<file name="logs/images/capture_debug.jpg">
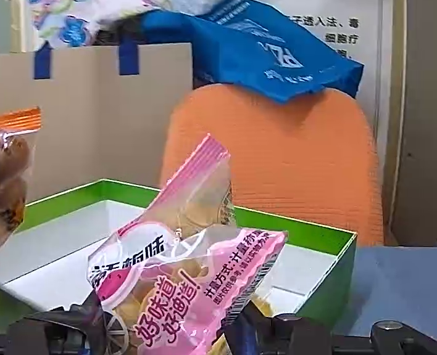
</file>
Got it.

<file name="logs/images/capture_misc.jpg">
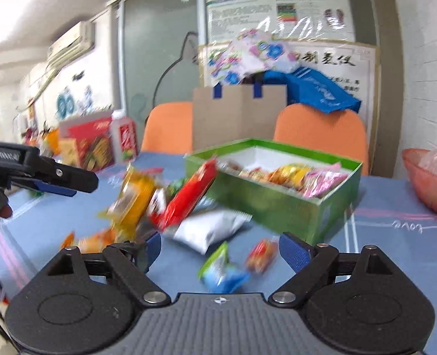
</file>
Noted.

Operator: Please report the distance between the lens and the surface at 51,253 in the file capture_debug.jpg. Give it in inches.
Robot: About 17 inches
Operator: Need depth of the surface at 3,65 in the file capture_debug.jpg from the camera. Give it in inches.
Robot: About 33 inches
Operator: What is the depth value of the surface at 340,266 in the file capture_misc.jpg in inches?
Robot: About 3 inches
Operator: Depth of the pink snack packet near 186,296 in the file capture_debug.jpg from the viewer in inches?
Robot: About 4 inches
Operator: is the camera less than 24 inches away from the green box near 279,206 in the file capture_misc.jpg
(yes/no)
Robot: Yes
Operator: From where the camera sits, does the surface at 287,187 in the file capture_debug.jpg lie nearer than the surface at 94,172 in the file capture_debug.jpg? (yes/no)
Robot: Yes
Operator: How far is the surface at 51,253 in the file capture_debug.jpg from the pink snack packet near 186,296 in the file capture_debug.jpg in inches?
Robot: About 14 inches
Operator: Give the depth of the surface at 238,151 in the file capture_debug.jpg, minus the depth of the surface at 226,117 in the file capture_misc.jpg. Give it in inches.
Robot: -7 inches
